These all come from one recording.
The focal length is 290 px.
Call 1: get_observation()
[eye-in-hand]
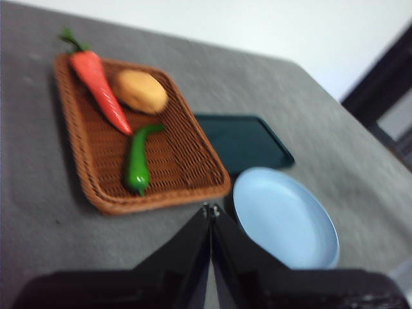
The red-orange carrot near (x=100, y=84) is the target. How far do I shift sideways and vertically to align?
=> 0.164 metres to the left and 0.017 metres up should do it.
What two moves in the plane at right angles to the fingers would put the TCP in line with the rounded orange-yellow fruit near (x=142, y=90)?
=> Move 0.110 metres to the left and 0.004 metres up.
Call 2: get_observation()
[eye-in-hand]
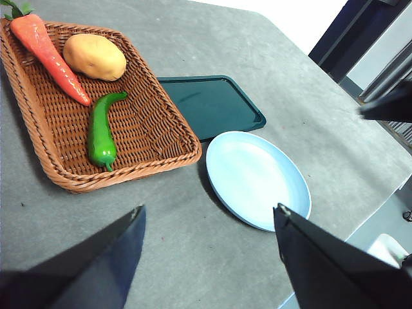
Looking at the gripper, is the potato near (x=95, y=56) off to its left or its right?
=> I'd say left.
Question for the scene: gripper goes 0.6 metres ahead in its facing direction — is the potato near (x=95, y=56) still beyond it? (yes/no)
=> No
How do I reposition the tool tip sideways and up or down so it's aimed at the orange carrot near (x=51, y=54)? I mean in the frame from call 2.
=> Adjust 0.214 metres to the left and 0.059 metres up.
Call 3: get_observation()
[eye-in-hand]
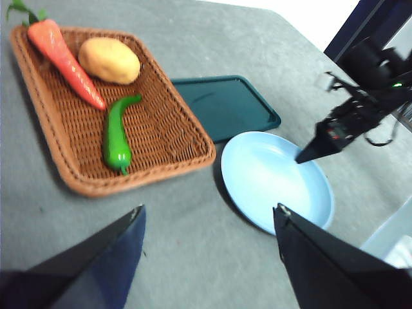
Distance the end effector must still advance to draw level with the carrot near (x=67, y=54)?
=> That'd be 0.322 metres.
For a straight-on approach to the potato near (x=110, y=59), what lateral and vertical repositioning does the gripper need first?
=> Approximately 0.151 metres to the left and 0.051 metres up.
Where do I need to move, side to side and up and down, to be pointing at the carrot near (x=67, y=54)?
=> Move 0.198 metres to the left and 0.059 metres up to align with the carrot near (x=67, y=54).
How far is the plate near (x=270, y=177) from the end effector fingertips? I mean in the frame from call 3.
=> 0.399 metres away.
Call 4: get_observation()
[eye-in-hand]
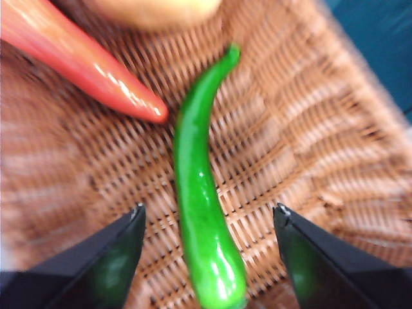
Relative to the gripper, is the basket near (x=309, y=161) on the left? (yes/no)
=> No
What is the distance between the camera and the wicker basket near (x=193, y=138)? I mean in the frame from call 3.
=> About 0.416 metres.
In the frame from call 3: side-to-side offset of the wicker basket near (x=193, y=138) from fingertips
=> Should be 0.025 metres to the left.
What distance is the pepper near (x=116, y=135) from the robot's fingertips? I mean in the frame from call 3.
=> 0.287 metres from the fingertips.
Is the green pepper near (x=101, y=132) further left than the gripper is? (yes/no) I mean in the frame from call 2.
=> Yes
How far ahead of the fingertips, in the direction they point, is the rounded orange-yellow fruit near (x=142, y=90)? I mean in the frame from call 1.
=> I'd say 0.369 metres.
